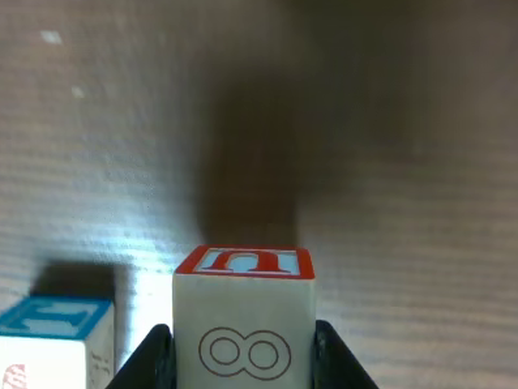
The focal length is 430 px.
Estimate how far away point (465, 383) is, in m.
0.143
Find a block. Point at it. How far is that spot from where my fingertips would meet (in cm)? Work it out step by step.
Where the fingertips would meet: at (234, 361), depth ~ 9.5 cm
Block: at (243, 287), depth ~ 8.7 cm
Forward = object depth - fingertip depth = 8.7 - 9.5 = -0.8 cm
Right of the fingertips ~ 0.2 cm
Down from the fingertips ~ -1.8 cm
Distance = sqrt(forward**2 + right**2 + down**2) = sqrt((-0.8)**2 + 0.2**2 + (-1.8)**2) = 2.0 cm
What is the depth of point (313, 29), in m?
0.127
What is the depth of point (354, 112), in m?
0.131
